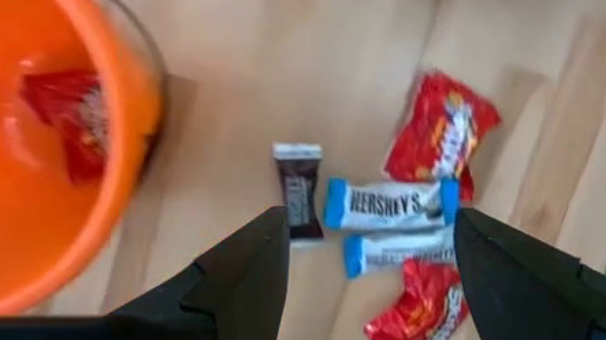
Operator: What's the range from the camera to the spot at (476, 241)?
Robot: 3.5 inches
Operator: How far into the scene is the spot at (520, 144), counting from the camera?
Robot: 12.1 inches
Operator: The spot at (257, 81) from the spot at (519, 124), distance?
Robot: 7.4 inches
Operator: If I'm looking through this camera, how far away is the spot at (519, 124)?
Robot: 12.0 inches
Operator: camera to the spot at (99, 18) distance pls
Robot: 6.8 inches
